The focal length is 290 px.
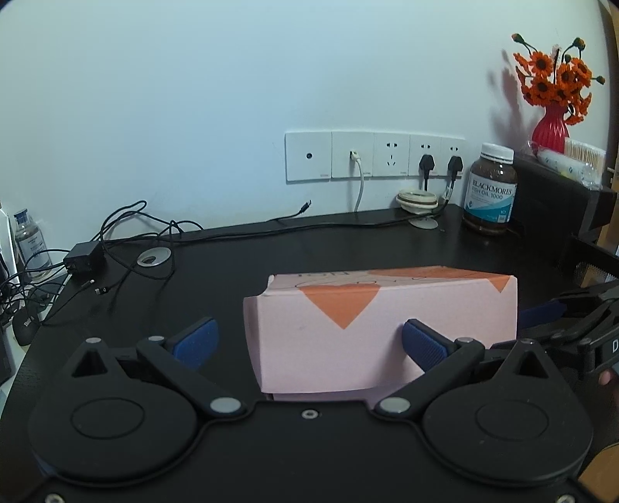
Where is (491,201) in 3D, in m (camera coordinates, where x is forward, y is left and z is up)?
(0.440, -0.325, 0.090)

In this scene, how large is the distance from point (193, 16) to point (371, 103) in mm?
374

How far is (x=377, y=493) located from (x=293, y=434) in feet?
0.072

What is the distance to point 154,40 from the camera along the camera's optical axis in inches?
13.44

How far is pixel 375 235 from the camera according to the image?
0.477 metres

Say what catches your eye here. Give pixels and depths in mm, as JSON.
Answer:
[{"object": "pink box", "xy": [381, 333], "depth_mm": 140}, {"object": "black desk", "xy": [348, 244], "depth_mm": 451}, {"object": "supplement bottle", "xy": [490, 190], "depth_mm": 433}]

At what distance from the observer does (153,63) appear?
36.3 centimetres

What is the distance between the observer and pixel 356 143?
0.521 m

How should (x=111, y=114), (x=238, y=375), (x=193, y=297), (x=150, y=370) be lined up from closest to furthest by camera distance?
(x=150, y=370) → (x=238, y=375) → (x=193, y=297) → (x=111, y=114)

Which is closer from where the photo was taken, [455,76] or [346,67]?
[346,67]

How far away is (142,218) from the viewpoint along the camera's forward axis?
0.479 metres

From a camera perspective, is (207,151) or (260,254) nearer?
(260,254)

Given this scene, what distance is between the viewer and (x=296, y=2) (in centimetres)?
37.2

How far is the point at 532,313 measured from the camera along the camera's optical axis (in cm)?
19.9

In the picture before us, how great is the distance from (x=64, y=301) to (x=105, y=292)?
0.298ft

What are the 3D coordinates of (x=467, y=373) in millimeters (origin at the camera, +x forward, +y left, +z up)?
(74, -49, -38)

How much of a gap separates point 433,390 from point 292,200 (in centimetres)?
50.4

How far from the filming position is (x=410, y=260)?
404mm
